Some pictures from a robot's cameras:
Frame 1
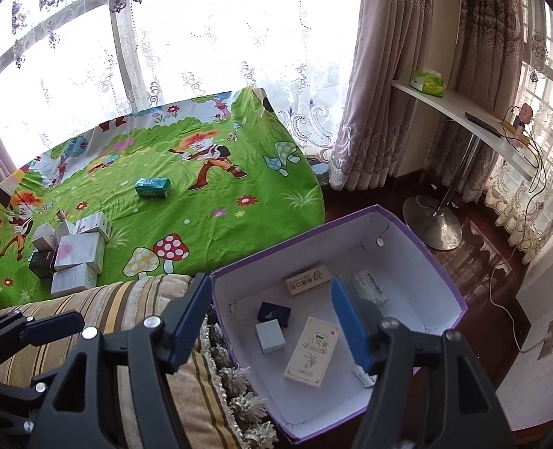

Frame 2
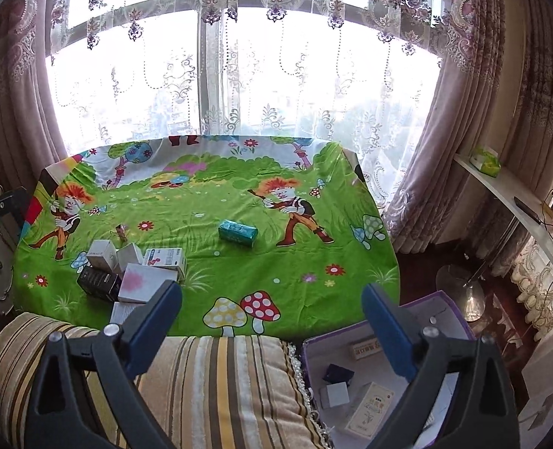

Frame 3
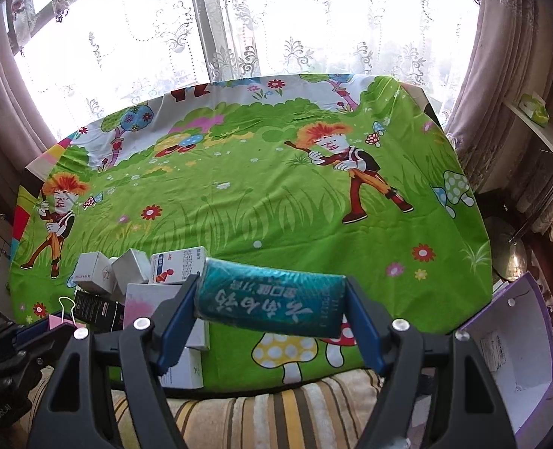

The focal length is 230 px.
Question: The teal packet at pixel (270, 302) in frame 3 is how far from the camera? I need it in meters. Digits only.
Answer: 0.098

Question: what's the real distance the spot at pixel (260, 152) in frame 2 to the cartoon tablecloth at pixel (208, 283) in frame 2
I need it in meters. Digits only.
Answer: 0.479

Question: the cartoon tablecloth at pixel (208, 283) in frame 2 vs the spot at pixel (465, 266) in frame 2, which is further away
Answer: spot at pixel (465, 266) in frame 2

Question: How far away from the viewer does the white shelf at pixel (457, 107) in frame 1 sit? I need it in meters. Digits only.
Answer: 0.624

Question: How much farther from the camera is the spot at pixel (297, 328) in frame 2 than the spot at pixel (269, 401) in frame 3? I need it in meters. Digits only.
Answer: 0.165

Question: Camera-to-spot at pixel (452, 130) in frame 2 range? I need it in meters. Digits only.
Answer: 0.665

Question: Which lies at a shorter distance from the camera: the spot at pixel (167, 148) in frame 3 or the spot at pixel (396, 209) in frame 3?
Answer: spot at pixel (396, 209) in frame 3

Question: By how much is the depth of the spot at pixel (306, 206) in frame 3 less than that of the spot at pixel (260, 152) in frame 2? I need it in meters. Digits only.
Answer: 0.394

